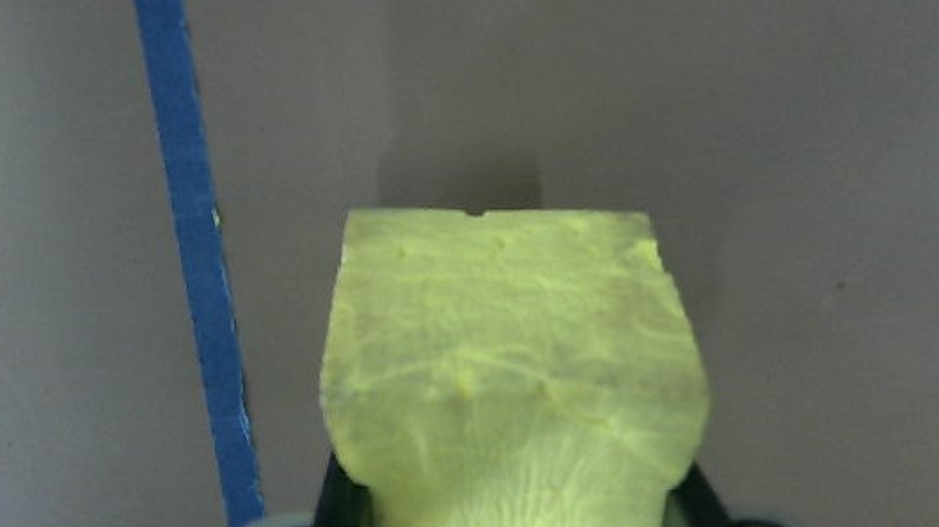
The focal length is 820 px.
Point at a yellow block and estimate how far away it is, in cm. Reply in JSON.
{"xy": [515, 384], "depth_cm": 12.3}
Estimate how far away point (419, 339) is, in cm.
13.2
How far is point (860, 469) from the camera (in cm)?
21.7
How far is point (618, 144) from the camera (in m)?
0.187
